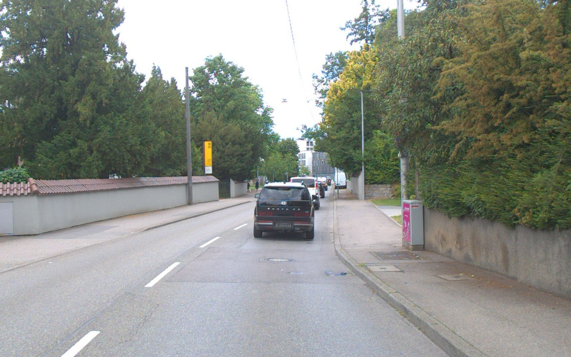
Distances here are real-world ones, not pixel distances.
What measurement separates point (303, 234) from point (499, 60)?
10.0m

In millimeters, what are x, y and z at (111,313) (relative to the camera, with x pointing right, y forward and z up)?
(-2236, 7523, -1653)

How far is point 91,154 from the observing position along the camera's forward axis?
1131 inches

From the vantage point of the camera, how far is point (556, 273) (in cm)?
780

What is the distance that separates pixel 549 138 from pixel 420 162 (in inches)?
252

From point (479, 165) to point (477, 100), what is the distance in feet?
4.50

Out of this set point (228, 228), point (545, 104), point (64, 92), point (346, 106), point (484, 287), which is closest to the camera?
point (545, 104)

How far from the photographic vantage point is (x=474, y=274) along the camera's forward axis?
32.7 feet

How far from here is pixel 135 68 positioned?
33236mm

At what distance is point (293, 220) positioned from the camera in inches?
679

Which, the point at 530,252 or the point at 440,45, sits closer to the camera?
the point at 530,252

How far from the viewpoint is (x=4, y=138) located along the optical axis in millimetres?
28220

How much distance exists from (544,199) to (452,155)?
4.03 metres

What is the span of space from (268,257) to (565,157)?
24.5 feet

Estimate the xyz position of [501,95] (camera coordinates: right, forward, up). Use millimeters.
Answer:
(3085, 8556, 1134)

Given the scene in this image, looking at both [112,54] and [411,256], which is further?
[112,54]

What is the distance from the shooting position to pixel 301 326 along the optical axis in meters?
6.87

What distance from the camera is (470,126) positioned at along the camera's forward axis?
9892 mm

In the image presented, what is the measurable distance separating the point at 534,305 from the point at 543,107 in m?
2.67

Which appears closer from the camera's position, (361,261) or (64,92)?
(361,261)

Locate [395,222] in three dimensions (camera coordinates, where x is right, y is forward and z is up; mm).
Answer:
(4457, 23968, -1706)

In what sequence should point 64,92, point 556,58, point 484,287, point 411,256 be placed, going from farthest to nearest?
point 64,92
point 411,256
point 484,287
point 556,58

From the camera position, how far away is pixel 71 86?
27.1 m
